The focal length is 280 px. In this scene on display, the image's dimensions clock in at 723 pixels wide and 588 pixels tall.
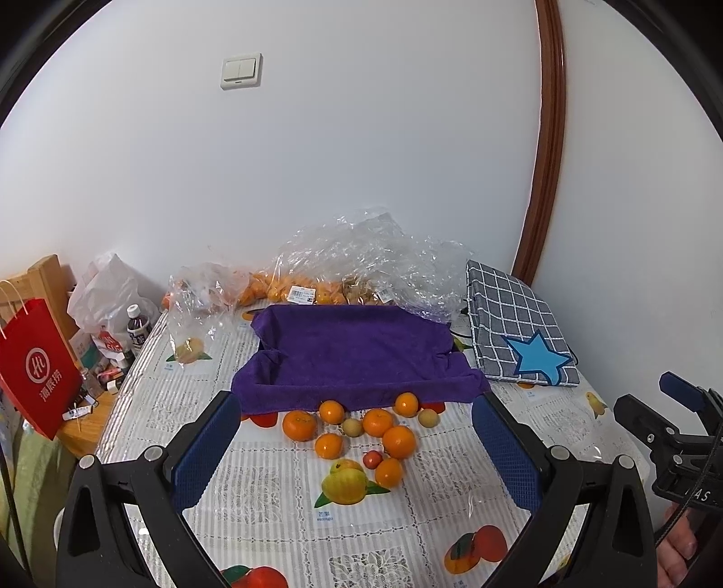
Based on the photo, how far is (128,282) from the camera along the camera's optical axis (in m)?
0.47

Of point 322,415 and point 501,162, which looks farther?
point 501,162

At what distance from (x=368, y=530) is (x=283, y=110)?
0.73 m

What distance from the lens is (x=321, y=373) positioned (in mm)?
425

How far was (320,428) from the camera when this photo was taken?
13.61 inches

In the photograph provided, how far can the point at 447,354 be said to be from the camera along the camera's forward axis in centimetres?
47.3

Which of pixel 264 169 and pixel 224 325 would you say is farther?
pixel 264 169

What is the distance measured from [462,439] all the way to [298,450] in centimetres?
22.3

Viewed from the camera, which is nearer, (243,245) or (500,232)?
(243,245)

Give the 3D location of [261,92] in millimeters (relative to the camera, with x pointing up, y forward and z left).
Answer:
(477, 430, 207)

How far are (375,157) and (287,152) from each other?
7.85 inches

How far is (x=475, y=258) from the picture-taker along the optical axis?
744 mm

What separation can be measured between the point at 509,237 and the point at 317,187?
0.56 metres

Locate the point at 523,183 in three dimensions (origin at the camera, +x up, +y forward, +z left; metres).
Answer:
(0.376, 0.631, -0.480)

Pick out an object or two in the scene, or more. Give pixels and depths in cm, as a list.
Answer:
- loose oranges [379,423]: 33.2 cm
- worktop [271,493]: 25.5 cm
- purple towel-lined tray [357,353]: 47.3 cm

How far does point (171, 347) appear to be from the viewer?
16.78 inches

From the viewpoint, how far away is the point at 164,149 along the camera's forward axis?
44.3cm

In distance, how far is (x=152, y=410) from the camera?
31.2 centimetres
